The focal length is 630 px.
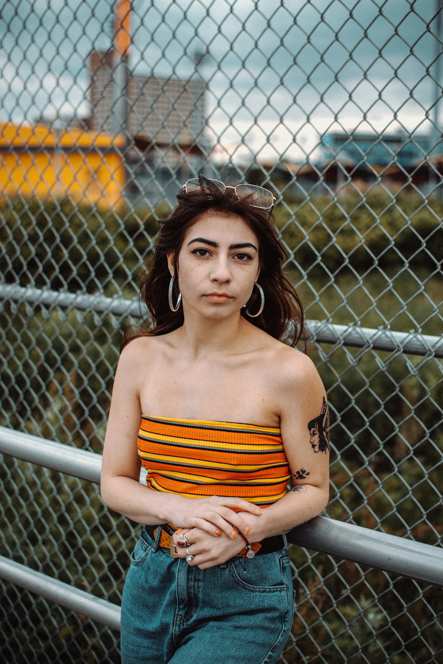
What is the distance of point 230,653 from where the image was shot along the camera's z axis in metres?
1.16

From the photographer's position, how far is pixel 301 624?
2371mm

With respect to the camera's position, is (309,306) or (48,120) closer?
(309,306)

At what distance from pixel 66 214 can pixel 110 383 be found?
3.12 meters

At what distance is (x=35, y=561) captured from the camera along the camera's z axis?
2.72 m

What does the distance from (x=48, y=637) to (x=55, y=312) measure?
99.5 inches

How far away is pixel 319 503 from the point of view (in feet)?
3.97

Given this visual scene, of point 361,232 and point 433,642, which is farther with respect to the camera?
point 361,232

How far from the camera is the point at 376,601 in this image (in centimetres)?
234

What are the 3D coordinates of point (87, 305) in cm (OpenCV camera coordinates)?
(-51, -10, 236)

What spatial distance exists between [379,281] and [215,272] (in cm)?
552

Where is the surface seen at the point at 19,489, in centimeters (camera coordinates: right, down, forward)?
(-101, 79, 312)

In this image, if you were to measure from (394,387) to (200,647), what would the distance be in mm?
2811

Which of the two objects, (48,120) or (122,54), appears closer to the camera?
(122,54)

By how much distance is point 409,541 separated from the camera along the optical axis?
1.13 meters

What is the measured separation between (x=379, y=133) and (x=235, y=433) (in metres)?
1.21

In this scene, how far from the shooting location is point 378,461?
3.43m

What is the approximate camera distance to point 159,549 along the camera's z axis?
1275 millimetres

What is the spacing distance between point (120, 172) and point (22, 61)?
584 centimetres

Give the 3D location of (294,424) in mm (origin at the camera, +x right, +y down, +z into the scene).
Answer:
(142, 179, 1210)

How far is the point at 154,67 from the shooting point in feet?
7.96

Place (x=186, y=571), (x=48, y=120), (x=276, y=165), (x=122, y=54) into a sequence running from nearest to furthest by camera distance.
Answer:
(x=186, y=571) → (x=276, y=165) → (x=122, y=54) → (x=48, y=120)

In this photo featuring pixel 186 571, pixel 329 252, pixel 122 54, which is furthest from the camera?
pixel 329 252
